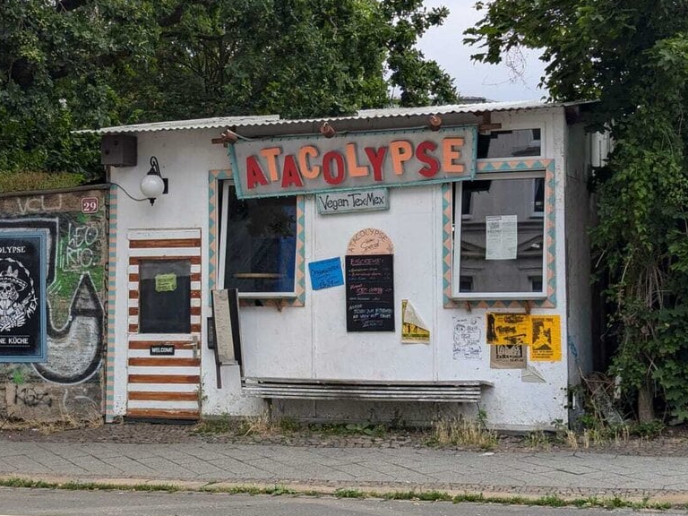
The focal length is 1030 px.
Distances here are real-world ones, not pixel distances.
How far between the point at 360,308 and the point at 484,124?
2.52 meters

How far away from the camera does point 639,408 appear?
11.5 m

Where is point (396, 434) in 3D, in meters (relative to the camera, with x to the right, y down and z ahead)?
(0.60, 2.02, 11.75)

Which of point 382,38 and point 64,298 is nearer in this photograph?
point 64,298

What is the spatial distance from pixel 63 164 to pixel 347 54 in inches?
215

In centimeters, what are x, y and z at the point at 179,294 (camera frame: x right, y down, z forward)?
(-204, 45, 1269)

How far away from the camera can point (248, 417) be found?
12326mm

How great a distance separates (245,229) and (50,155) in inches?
283

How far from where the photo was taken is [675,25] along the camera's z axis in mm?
11094

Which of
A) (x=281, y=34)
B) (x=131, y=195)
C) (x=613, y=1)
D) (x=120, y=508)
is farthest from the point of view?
(x=281, y=34)

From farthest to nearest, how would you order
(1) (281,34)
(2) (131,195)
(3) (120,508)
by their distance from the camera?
(1) (281,34)
(2) (131,195)
(3) (120,508)

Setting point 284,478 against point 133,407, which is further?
point 133,407

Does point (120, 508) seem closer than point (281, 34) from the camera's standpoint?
Yes

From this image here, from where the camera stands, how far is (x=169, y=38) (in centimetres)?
2108

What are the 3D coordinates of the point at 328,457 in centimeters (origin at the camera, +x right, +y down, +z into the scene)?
(-16, 208, 1067)

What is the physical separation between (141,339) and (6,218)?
96.3 inches

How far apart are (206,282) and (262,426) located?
1.91 meters

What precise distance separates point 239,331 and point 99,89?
578 cm

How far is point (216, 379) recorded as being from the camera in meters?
12.5

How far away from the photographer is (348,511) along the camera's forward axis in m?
8.34

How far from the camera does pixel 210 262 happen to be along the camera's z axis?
12.5 meters

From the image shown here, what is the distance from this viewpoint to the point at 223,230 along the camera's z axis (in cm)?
1257

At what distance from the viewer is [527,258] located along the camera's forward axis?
11433 mm
